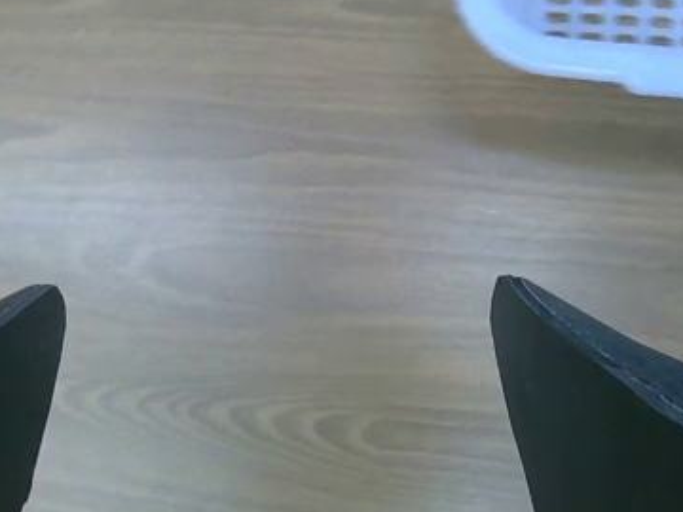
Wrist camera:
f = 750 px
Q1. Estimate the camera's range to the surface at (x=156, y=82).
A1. roughly 38.2 cm

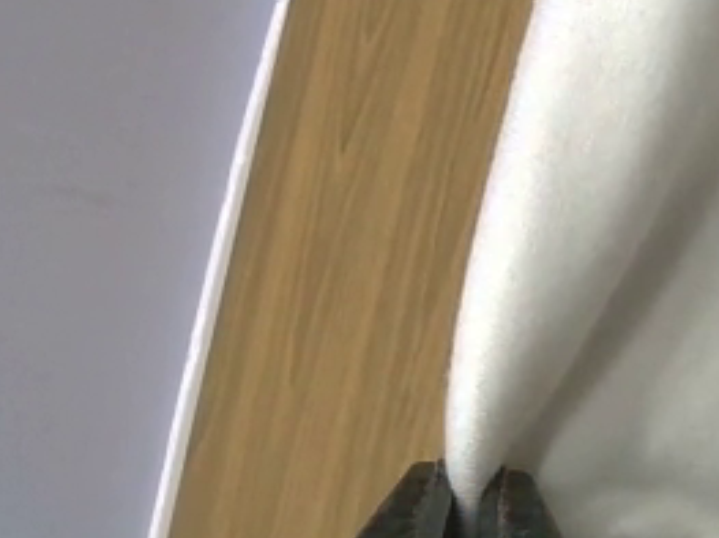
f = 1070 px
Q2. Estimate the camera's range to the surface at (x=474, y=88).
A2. roughly 37.9 cm

